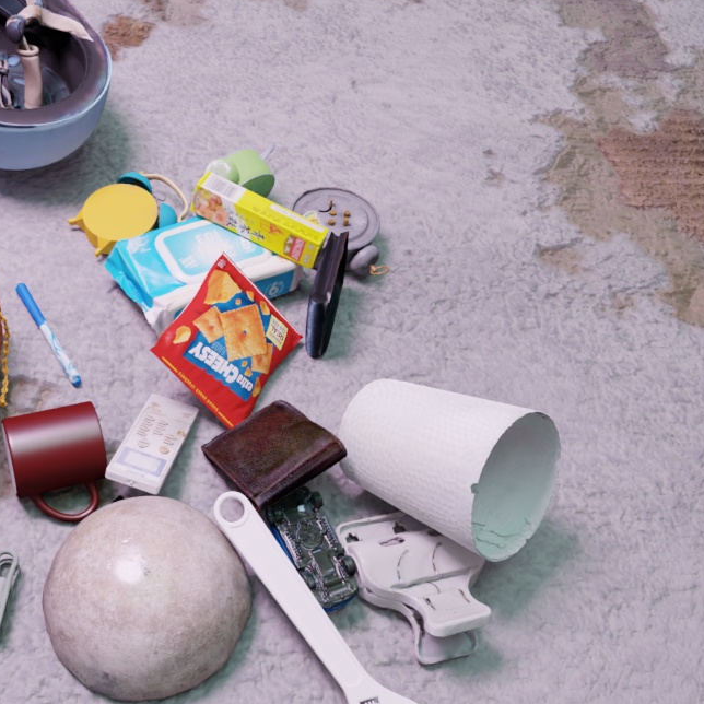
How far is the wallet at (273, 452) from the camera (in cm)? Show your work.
Opposite edges: (230, 488), (316, 423)
Real size across the view ≈ 10.0 cm
Size in the image = sqrt((316 - 230)^2 + (488 - 423)^2) = 108 px
Focal length ≈ 1000 px
Depth = focal length * real size / size in the image = 1000 * 10.0 / 108 = 92.6 cm
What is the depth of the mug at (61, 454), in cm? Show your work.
Opposite edges: (48, 409), (72, 522)
Real size across the view ≈ 10.6 cm
Size in the image = sqrt((72 - 48)^2 + (522 - 409)^2) = 116 px
Depth = focal length * real size / size in the image = 1000 * 10.6 / 116 = 91.4 cm
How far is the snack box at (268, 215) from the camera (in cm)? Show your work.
Opposite edges: (195, 187), (319, 250)
Real size across the view ≈ 14.9 cm
Size in the image = sqrt((319 - 195)^2 + (250 - 187)^2) = 139 px
Depth = focal length * real size / size in the image = 1000 * 14.9 / 139 = 107.2 cm
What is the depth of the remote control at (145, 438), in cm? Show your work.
Opposite edges: (173, 399), (129, 487)
Real size across the view ≈ 9.2 cm
Size in the image = sqrt((173 - 129)^2 + (487 - 399)^2) = 98 px
Depth = focal length * real size / size in the image = 1000 * 9.2 / 98 = 93.9 cm
